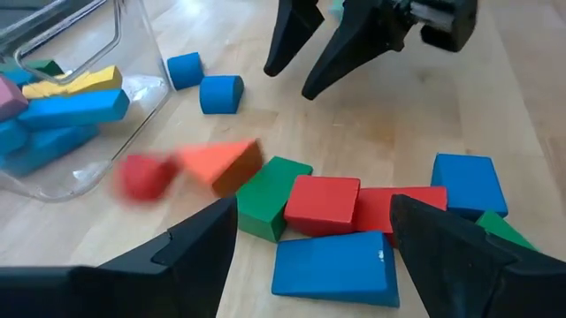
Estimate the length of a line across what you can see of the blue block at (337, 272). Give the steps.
Actual span ≈ 3.2 cm
Edges: (335, 300), (342, 235)
Span in pixels = √((342 - 335)² + (300 - 235)²) = 65 px
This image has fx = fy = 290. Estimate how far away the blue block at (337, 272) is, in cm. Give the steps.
Depth = focal length × actual span / span in pixels = 290 × 3.2 / 65 = 14.3 cm
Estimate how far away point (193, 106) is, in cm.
25.8
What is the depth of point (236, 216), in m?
0.106
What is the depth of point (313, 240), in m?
0.152
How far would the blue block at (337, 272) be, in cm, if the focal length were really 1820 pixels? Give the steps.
Depth = focal length × actual span / span in pixels = 1820 × 3.2 / 65 = 89.6 cm
